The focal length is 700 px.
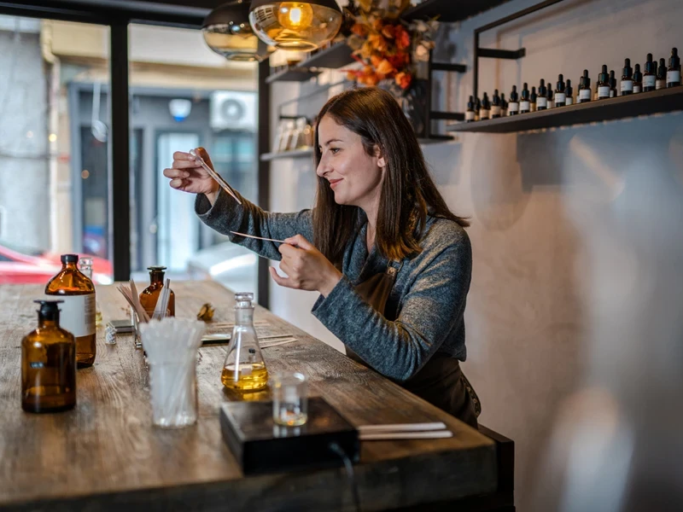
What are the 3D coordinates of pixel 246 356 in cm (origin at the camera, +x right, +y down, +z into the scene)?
(-17, 18, 128)

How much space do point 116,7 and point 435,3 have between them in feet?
8.28

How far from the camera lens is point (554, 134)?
7.79 ft

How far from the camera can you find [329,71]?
4.07m

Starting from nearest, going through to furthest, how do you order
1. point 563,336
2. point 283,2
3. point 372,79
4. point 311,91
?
point 283,2 → point 563,336 → point 372,79 → point 311,91

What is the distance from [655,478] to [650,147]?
0.97 m

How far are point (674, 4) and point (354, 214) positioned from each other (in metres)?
1.05

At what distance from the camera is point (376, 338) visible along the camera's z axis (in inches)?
53.8

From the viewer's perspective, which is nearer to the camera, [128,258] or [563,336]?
[563,336]

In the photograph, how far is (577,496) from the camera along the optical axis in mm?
2320

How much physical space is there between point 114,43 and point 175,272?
200 cm

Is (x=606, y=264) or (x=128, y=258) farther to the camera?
(x=128, y=258)

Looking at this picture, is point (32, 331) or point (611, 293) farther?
point (611, 293)

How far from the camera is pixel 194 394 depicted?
1.09 meters

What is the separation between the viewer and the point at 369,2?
9.40 ft

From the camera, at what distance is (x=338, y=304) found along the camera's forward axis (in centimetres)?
136

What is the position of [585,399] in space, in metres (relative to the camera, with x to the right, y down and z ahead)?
(0.80, 0.47, 2.28)

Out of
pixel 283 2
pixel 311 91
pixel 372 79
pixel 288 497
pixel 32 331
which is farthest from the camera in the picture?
pixel 311 91

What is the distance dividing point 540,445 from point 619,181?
992 millimetres

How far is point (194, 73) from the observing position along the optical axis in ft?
18.4

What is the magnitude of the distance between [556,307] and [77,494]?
6.16ft

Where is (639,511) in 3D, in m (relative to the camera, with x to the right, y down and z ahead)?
(0.90, 0.77, 2.09)

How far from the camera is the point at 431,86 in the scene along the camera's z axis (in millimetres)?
2881
